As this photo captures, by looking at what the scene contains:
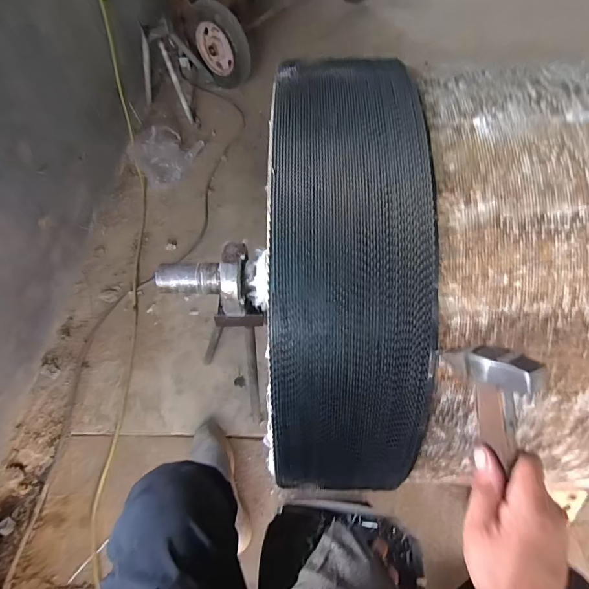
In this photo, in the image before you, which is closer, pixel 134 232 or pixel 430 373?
pixel 430 373

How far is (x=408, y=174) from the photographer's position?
13.82 inches

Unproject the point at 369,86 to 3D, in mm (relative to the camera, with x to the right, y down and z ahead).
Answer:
(79, -219, 397)

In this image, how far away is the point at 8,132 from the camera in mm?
940

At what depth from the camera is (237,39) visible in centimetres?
154.8

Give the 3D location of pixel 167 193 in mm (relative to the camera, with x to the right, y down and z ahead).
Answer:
(-465, -372, 1382)

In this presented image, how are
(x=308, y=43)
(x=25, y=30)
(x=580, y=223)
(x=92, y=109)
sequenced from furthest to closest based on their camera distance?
(x=308, y=43), (x=92, y=109), (x=25, y=30), (x=580, y=223)

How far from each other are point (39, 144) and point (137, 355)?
64.7 cm

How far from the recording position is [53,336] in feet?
3.50

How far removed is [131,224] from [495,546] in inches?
51.85

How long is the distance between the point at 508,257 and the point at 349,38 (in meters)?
2.52

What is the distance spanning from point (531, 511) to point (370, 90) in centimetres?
40.7

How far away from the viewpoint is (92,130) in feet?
4.23

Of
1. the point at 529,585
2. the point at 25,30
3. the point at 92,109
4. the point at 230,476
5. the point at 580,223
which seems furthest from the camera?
the point at 92,109

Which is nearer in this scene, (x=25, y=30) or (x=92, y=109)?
(x=25, y=30)

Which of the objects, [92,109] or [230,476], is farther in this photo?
[92,109]

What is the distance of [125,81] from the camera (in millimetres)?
1487

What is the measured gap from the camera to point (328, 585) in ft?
1.18

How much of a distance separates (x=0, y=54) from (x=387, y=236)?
1.10 m

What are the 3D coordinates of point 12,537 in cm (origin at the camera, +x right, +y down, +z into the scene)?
(-61.7, 53.2, 82.3)

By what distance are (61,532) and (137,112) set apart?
1.52m

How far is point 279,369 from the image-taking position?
0.36 metres

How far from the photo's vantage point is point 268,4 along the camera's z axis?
2282 millimetres
